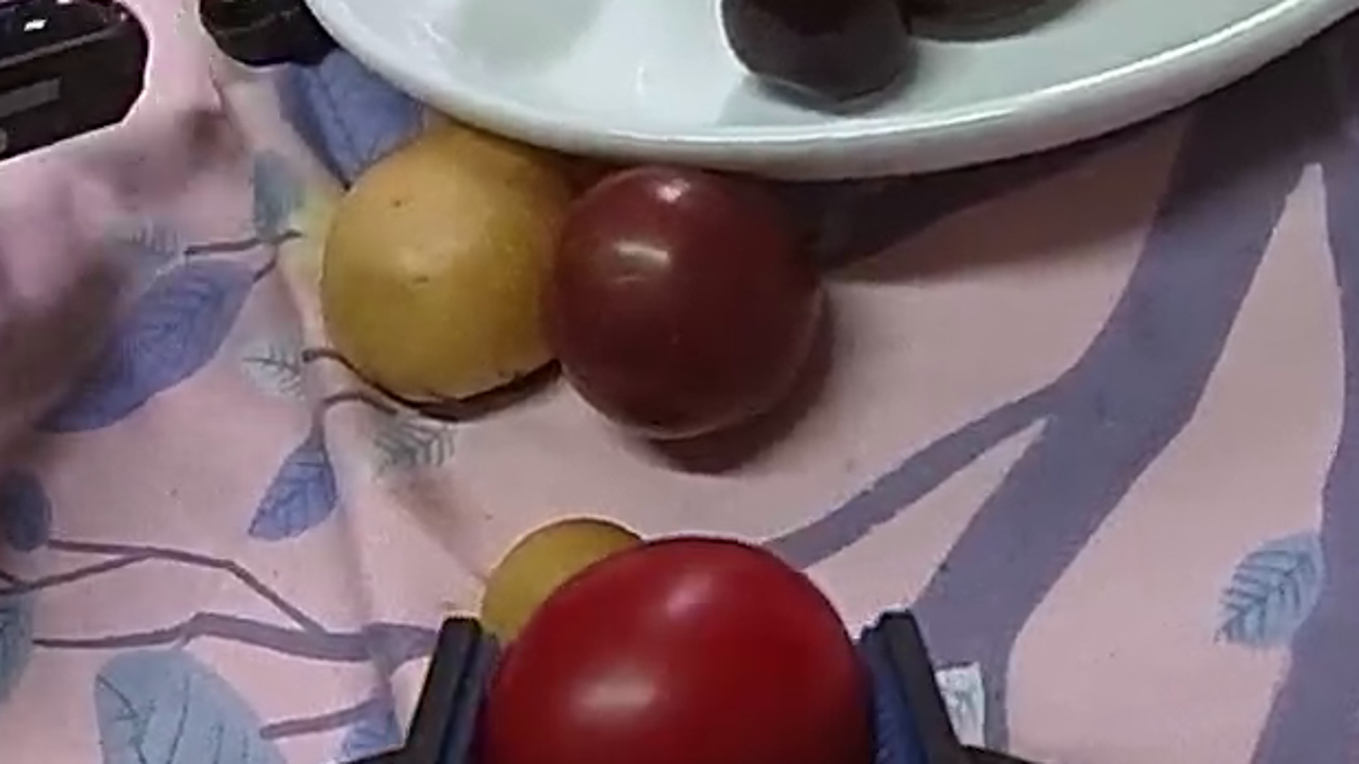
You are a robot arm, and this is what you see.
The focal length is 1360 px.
[request] If I poke the right side of the big yellow fruit at (441, 267), as seen in the image, does it move closer to the red tomato at (677, 723)? Answer in JSON.
[reply] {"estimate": "no"}
[request] In a re-render with exponential distance fog, which would show stronger contrast, the big yellow fruit at (441, 267) or the red tomato at (677, 723)? Answer in JSON.
[reply] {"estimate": "the red tomato"}
[request] Would the big yellow fruit at (441, 267) sit on the right once the photo is rotated through 180 degrees? Answer in JSON.
[reply] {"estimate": "yes"}
[request] Suppose scene points in front of the lens get negative z values. Which object's z is the maximum of the two, the dark red fruit at (688, 300) or the red tomato at (677, 723)? Answer in JSON.
[reply] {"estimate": "the red tomato"}
[request] If this picture were rotated 90 degrees clockwise, which of the dark red fruit at (688, 300) or the red tomato at (677, 723) would be further left? Answer in JSON.
[reply] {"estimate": "the red tomato"}
[request] Measuring distance in pixels from the image's bottom edge, which of the red tomato at (677, 723) or the big yellow fruit at (441, 267) is farther? Answer in JSON.
[reply] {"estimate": "the big yellow fruit"}
